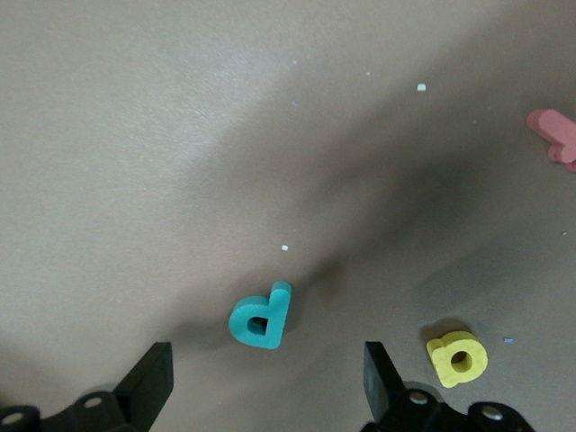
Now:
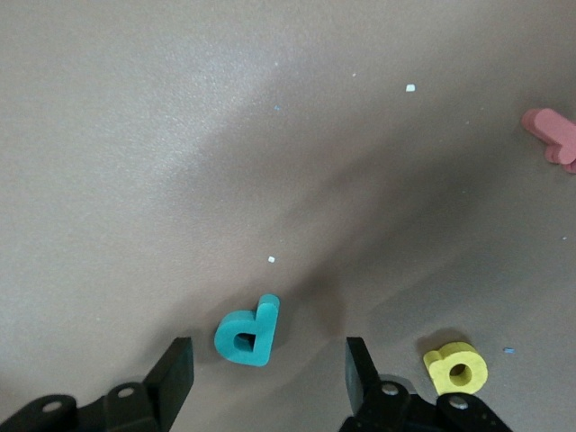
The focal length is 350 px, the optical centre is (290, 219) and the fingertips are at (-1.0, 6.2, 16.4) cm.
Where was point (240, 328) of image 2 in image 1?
[253, 312]
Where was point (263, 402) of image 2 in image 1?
[272, 384]
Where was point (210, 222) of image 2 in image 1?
[227, 211]
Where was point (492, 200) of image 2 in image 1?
[496, 196]
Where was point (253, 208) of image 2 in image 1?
[269, 198]
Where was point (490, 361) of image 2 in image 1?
[490, 349]
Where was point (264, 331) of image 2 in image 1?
[276, 316]
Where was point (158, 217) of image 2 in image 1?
[179, 205]
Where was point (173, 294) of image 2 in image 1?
[190, 279]
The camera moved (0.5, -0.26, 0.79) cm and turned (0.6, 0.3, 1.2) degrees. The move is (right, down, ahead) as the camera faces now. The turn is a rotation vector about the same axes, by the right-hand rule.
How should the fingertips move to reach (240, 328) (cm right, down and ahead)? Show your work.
Match in image 1: (253, 312)
Lens distortion: small
Corrected for the turn = (253, 312) rotated by (-0.6, -0.3, -1.2) degrees = (253, 317)
Parallax in x = 253 - 240 = 13 px
Pixels from centre = 253 - 290 = -37 px
Depth = (focal length * move right - pixels from centre * move ahead) / parallax = (350 * 0.5 - (-37) * 0.79) / 13 = (175 - (-29.23)) / 13 = 204.23 / 13 = 15.7 cm
Right of the camera = (x - centre x) * depth / focal length = (240 - 290) * 15.7 / 350 = -2.2 cm
Down from the camera = (y - centre y) * depth / focal length = (328 - 219) * 15.7 / 350 = 4.9 cm
From the fingertips = (right, down, depth) - fingertips = (-2.2, 4.9, 15.7) - (-1.0, 6.2, 16.4) = (-1.2, -1.3, -0.7) cm
Would the fingertips close on that exact spot? maybe
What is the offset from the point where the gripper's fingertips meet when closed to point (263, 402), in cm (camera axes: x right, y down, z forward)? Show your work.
Match in image 1: (272, 384)
Lens distortion: small
Corrected for the turn = (272, 384) rotated by (-0.6, -0.3, -1.2) degrees = (274, 389)
Parallax in y = 389 - 402 = -13 px
Pixels from centre = 389 - 219 = 170 px
Depth = (focal length * move down - pixels from centre * move ahead) / parallax = (350 * (-0.26) - 170 * 0.79) / (-13) = (-91 - 134.3) / (-13) = -225.3 / (-13) = 17.3 cm
Right of the camera = (x - centre x) * depth / focal length = (263 - 290) * 17.3 / 350 = -1.3 cm
Down from the camera = (y - centre y) * depth / focal length = (402 - 219) * 17.3 / 350 = 9.0 cm
From the fingertips = (right, down, depth) - fingertips = (-1.3, 9.0, 17.3) - (-1.0, 6.2, 16.4) = (-0.3, 2.8, 0.9) cm
Would the fingertips close on that exact spot? no
